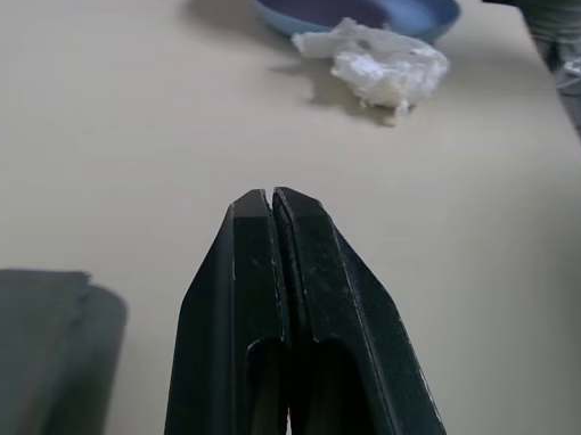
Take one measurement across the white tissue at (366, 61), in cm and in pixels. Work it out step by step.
Physical span ~ 10.2 cm
Endpoints: (295, 34), (435, 88)
Span in pixels = sqrt((435 - 295)**2 + (88 - 34)**2) = 150 px
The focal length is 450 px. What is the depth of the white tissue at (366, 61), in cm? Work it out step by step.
Depth = focal length * physical span / span in pixels = 450 * 10.2 / 150 = 30.6 cm
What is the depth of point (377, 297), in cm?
6.6
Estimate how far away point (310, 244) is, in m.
0.07
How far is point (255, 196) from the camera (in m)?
0.09
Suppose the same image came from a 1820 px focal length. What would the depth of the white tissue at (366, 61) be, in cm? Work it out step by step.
Depth = focal length * physical span / span in pixels = 1820 * 10.2 / 150 = 123.8 cm
